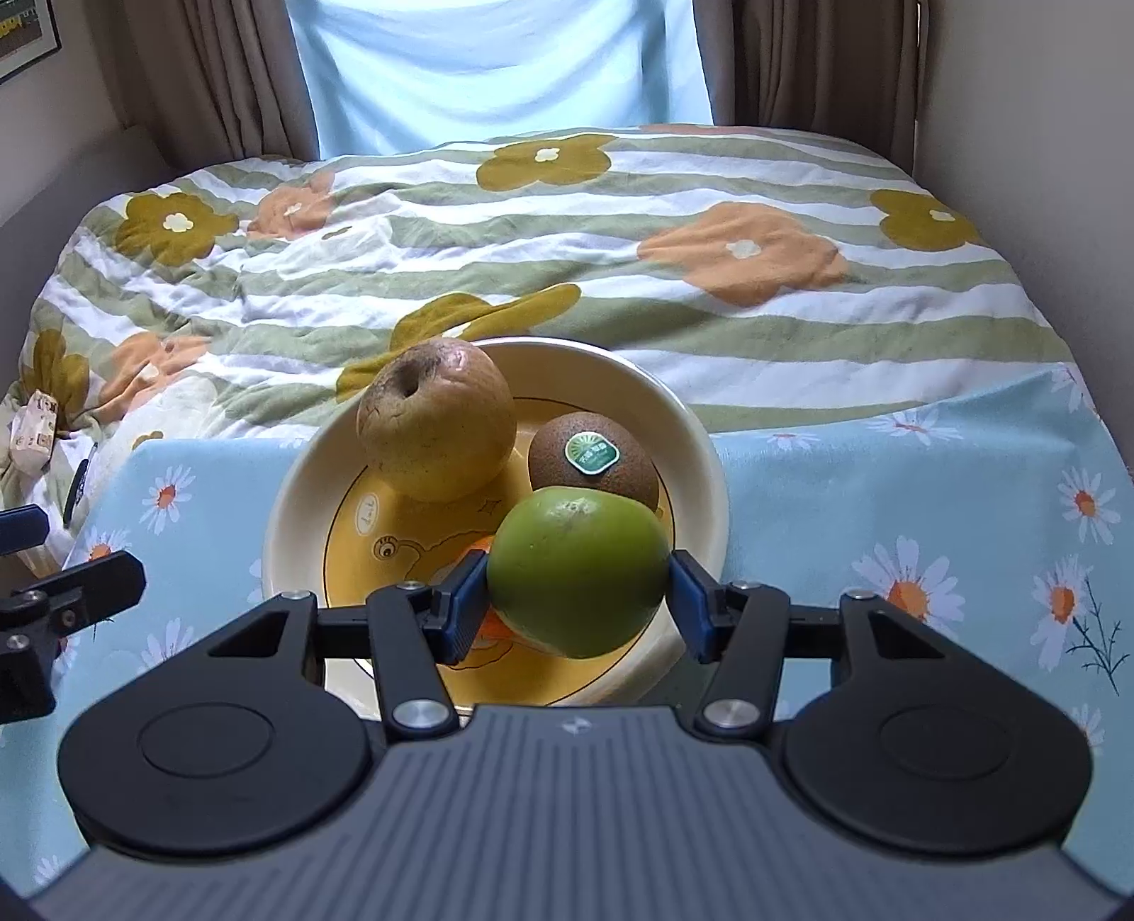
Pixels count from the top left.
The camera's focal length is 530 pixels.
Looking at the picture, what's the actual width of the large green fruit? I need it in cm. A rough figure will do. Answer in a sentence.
A grasp on the large green fruit requires a jaw opening of about 4 centimetres.
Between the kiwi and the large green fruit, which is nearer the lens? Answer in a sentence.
Looking at the large green fruit and the kiwi, what sits nearer the lens is the large green fruit.
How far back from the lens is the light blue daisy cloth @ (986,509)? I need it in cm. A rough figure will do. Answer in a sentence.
From the lens, the light blue daisy cloth @ (986,509) is about 21 centimetres away.
